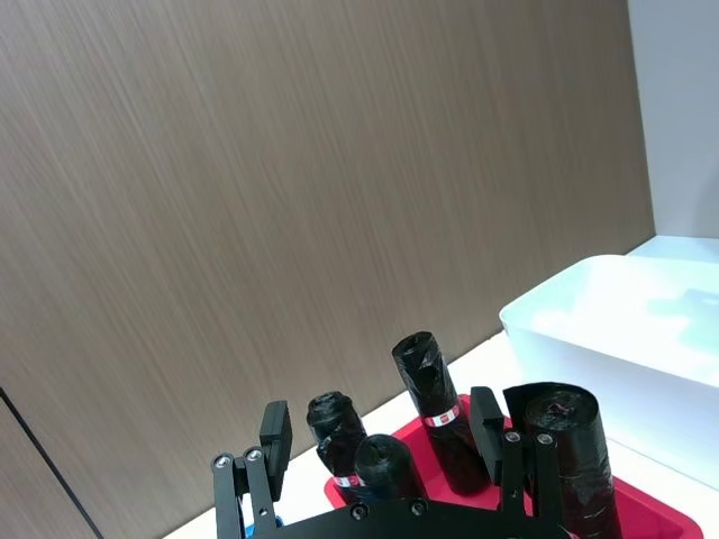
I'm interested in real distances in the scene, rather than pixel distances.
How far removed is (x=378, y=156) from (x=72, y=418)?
1.499 ft

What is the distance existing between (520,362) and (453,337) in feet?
0.549

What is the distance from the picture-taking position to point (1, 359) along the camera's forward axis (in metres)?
0.429

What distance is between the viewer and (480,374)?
619 millimetres

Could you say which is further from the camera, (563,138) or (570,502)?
(563,138)

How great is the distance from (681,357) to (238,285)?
1.734 ft

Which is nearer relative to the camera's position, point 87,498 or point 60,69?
point 60,69

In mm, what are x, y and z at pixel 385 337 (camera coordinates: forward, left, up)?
(614, -34, -102)

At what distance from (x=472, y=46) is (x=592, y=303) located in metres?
0.387

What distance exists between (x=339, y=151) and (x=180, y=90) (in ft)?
0.628

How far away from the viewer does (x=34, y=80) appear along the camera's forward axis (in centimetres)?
41.9

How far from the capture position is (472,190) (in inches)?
25.43

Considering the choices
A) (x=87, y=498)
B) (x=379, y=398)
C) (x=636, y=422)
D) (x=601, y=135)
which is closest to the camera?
(x=636, y=422)

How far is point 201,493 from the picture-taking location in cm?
52.4

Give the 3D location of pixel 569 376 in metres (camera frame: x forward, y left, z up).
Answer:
(0.445, -0.210, -0.114)

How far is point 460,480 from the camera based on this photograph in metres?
0.418

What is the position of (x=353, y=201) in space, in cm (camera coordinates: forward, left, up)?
(56.9, 1.0, 8.0)

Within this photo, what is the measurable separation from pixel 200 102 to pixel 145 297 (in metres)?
0.220

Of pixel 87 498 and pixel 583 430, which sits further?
pixel 87 498

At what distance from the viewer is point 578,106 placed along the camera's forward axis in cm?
70.9

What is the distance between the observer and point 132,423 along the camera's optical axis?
1.585ft

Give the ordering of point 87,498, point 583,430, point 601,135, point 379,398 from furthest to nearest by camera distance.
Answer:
point 601,135 > point 379,398 > point 87,498 > point 583,430

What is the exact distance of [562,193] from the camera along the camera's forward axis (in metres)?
0.721
